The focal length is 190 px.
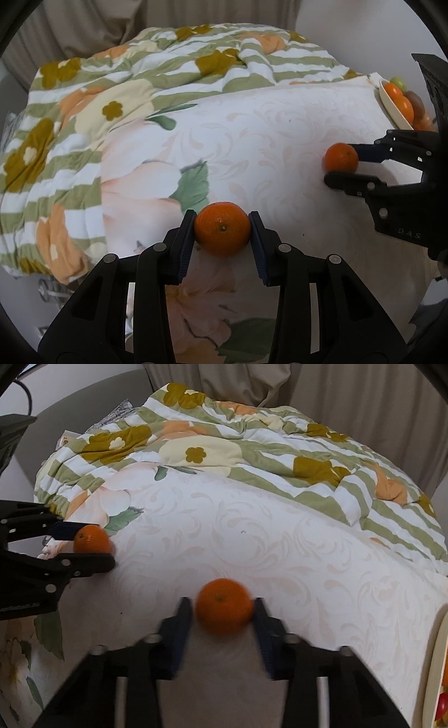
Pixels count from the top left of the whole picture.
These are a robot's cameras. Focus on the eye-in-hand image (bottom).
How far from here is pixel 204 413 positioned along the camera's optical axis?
674 mm

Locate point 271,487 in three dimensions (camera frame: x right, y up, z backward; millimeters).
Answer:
(126, 156, -469)

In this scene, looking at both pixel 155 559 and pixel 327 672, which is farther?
pixel 155 559

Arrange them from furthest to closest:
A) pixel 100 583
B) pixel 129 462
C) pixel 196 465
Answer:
pixel 129 462 > pixel 196 465 > pixel 100 583

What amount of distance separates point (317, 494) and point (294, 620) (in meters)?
0.34

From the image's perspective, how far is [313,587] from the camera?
0.432ft

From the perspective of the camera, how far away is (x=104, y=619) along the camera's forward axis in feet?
0.39

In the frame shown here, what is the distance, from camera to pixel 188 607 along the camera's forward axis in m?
0.10

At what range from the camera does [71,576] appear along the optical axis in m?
0.10

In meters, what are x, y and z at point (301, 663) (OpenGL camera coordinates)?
(0.031, -0.046, -0.058)

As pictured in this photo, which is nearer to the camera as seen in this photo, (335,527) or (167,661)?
(167,661)

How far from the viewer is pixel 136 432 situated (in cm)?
64.9

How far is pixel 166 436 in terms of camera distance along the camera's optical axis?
2.028 ft

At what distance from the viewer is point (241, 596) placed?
0.10 metres

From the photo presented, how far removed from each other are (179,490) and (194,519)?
0.162 feet

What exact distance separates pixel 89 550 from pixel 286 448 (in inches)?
25.05

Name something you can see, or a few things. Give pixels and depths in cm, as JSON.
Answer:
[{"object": "bed sheet", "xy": [281, 562], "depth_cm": 14.5}]

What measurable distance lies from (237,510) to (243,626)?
0.11 meters
